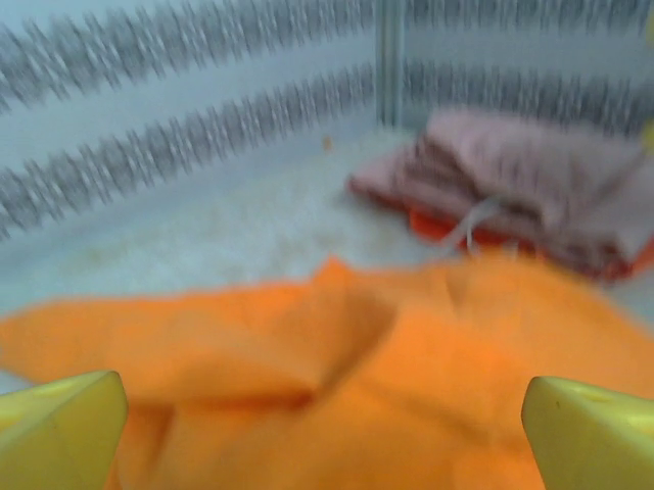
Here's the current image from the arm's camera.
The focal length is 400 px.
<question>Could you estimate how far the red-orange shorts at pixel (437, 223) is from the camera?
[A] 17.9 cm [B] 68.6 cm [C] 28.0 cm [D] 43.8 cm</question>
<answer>[D]</answer>
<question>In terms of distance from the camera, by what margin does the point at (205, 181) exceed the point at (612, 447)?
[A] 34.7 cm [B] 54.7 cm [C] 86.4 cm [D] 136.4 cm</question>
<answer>[B]</answer>
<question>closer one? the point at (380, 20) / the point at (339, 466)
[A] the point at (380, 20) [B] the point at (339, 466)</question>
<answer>[B]</answer>
